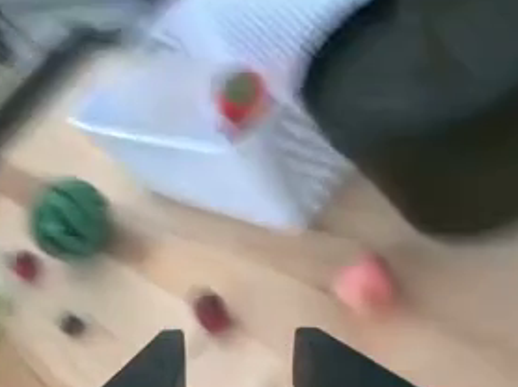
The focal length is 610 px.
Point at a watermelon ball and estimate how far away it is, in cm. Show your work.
Location: (71, 213)
Edge pixels: (43, 193), (101, 250)
Size in the image = sqrt((101 - 43)^2 + (250 - 193)^2) = 81 px
Actual size ≈ 6.0 cm
Depth = focal length * actual size / size in the image = 610 * 6.0 / 81 = 45.2 cm
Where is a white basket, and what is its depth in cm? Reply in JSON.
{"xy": [252, 23], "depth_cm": 46.0}
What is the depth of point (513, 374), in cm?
25.1
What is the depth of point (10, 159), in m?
0.69
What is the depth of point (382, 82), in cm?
26.9
